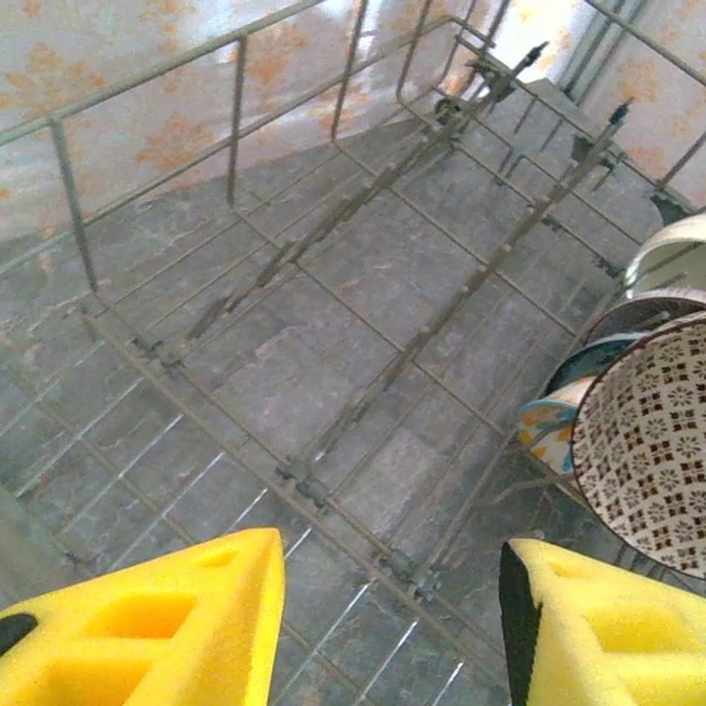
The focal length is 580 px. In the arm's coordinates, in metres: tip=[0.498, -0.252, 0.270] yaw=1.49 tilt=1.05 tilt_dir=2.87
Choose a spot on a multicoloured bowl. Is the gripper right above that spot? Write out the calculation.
Multicoloured bowl: pixel (557, 427)
Where the gripper would land: (251, 676)
Offset right in the picture ≈ 0.151 m
Offset up in the picture ≈ 0.123 m
Picture right, in the arm's axes = (cos(yaw), sin(yaw)) = (cos(1.49), sin(1.49)) = (0.081, 0.997)
Picture up, in the arm's axes = (-sin(yaw), cos(yaw)) = (-0.997, 0.081)
Move = offset right · picture right + offset up · picture up = 0.151 · (0.081, 0.997) + 0.123 · (-0.997, 0.081) = (-0.110, 0.161) m
Target = tip + move = (0.498, -0.252) + (-0.110, 0.161) = (0.388, -0.091) m
Distance to move = √((-0.110)² + 0.161²) = 0.195 m
Lined up (within 0.02 m)? 0.195 ≥ 0.02, so no
